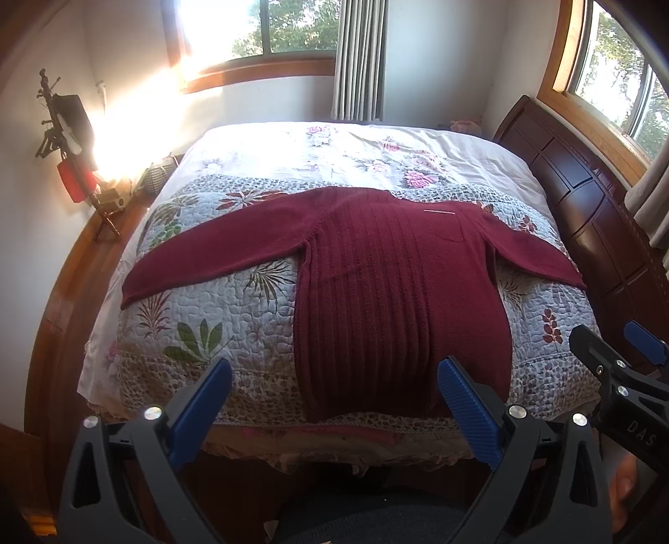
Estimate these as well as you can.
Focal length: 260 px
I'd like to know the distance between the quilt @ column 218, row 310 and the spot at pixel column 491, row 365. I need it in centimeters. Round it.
Straight line: 53 cm.
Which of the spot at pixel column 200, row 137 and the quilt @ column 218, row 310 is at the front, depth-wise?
The quilt @ column 218, row 310 is closest.
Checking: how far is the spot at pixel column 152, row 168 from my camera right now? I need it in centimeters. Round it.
Somewhere near 167 cm.
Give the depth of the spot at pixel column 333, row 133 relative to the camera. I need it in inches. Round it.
It's roughly 49 in from the lens.
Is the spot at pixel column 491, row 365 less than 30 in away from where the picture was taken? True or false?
True.
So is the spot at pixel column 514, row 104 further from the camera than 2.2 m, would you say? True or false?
False.
